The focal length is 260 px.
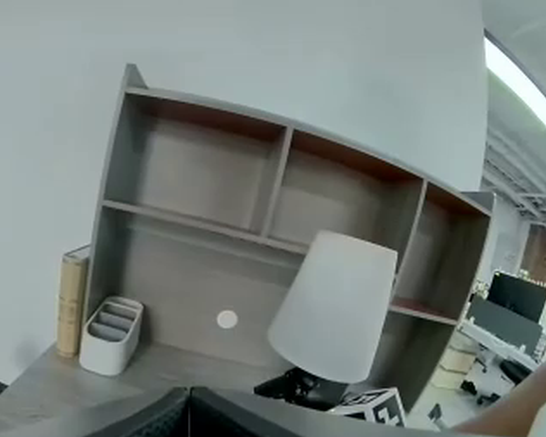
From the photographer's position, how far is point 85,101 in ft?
1.670

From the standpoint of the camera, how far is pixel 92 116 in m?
0.515

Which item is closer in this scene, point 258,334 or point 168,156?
point 168,156

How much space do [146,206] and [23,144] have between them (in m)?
0.396

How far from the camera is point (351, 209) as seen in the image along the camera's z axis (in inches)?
27.06

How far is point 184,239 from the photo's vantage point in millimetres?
579

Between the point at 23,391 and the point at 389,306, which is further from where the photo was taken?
the point at 389,306

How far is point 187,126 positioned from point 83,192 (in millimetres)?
295

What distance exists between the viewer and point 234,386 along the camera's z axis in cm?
52.4

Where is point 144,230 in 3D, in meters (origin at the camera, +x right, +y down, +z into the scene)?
(-0.294, 0.022, 0.555)

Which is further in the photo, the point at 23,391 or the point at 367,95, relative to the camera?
the point at 367,95

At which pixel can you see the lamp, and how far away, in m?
[337, 308], 0.334 m

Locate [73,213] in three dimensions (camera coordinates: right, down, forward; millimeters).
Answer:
(-472, -30, 509)

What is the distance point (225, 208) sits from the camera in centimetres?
60.5

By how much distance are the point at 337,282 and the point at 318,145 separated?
0.328m

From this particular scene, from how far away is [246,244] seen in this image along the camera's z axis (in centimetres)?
61.8

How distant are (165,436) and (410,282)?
81.4 centimetres

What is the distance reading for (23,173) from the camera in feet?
1.532
